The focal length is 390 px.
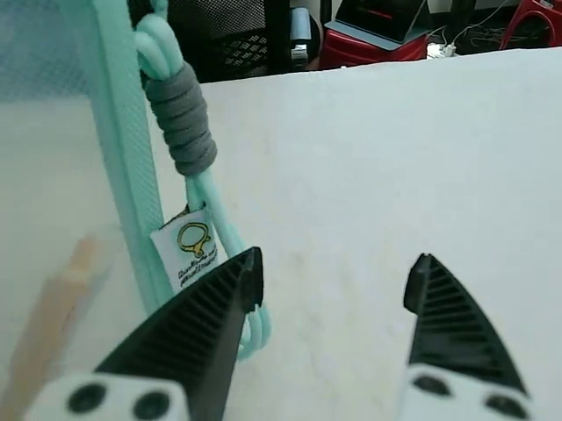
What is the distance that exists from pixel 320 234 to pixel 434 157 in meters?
0.132

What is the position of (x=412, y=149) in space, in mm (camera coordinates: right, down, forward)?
(108, -53, 345)

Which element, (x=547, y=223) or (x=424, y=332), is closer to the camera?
(x=424, y=332)

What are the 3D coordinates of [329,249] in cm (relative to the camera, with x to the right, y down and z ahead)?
(2.8, 2.7, 27.2)

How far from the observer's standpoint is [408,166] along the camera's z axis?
0.330 m

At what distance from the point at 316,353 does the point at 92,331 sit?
134 mm

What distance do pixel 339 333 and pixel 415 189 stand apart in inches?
5.47

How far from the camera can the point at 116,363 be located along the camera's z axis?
8.3 centimetres

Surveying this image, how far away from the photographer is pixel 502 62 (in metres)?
0.448

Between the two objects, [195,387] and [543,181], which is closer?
[195,387]

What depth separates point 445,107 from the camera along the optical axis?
389mm

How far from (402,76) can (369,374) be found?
0.329 m

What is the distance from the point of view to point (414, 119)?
1.232 feet

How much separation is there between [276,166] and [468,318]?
0.827 ft

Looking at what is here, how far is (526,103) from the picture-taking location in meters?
0.396

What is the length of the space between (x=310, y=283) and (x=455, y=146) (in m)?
0.192

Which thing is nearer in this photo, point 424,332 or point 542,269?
point 424,332

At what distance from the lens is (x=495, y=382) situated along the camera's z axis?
0.076 m

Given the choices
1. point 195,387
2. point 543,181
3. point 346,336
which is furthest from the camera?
point 543,181

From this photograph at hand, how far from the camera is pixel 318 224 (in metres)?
0.288

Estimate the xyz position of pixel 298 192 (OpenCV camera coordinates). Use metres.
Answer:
(0.007, -0.014, 0.311)

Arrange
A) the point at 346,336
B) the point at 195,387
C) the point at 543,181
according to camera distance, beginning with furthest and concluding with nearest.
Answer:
the point at 543,181
the point at 346,336
the point at 195,387

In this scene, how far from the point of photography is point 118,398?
75mm
